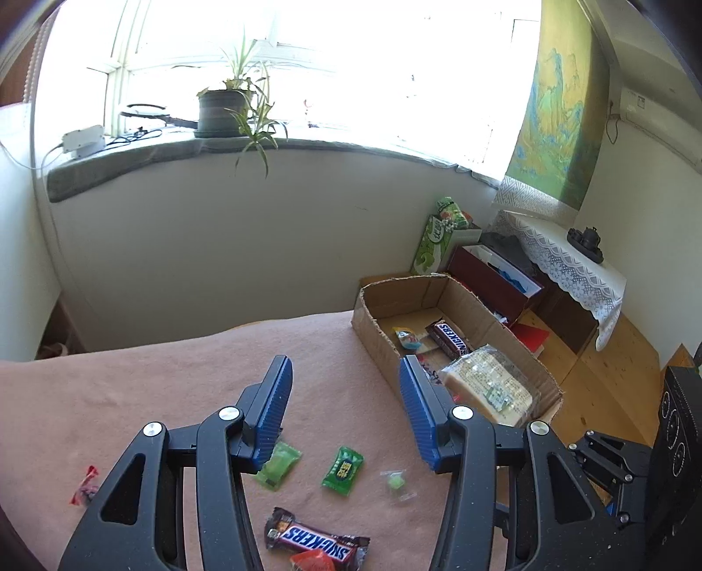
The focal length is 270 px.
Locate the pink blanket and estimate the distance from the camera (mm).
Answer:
[153, 395], 221 mm

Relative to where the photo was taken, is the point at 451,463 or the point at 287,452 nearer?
the point at 451,463

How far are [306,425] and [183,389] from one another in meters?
0.14

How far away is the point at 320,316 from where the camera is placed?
1.224 feet

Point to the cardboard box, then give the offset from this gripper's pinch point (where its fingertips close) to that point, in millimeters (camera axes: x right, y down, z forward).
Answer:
(377, 343), offset (35, 21, 164)

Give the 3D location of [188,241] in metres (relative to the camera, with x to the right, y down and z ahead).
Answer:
(-0.382, -0.123, 0.566)

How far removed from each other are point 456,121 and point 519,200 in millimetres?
930

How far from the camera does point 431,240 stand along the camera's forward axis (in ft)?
2.98

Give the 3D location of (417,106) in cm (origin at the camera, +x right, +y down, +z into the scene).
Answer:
(45.2, -116.5, 136.1)

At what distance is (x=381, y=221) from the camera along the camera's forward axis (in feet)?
2.68

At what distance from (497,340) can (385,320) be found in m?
0.16

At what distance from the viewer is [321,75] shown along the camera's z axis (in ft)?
3.39

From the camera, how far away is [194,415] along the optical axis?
8.67 inches

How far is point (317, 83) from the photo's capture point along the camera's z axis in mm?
1055

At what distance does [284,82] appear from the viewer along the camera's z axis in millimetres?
987

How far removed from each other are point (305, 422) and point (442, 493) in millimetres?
157

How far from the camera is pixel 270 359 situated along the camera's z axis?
0.30 metres

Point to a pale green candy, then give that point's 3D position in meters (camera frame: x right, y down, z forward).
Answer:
(278,465), at (-0.060, 0.154, 0.199)

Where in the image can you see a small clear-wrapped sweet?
(395, 483)

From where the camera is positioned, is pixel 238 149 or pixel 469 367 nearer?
pixel 469 367

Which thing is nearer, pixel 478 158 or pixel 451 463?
pixel 451 463
